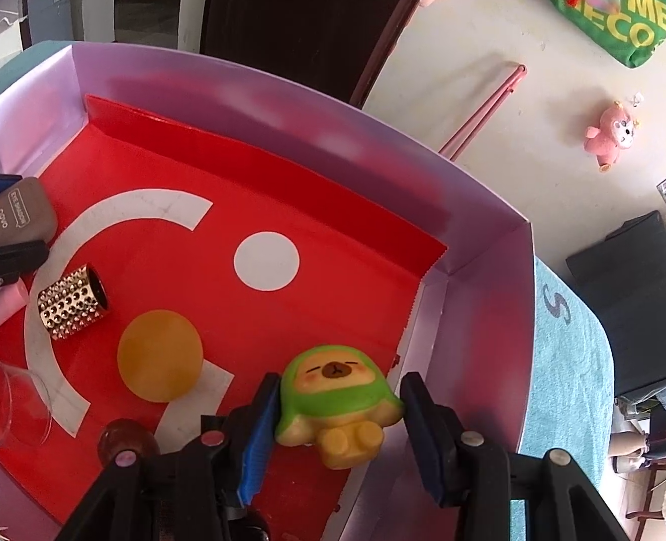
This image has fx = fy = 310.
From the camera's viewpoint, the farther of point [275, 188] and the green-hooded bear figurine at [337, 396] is point [275, 188].
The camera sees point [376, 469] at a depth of 117 millimeters.
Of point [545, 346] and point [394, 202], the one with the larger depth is point [545, 346].
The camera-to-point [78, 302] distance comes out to 94 millimeters.
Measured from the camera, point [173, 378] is 100 millimeters away.
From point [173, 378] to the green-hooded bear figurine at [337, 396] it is 63 millimeters.
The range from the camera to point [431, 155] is 121 millimeters.
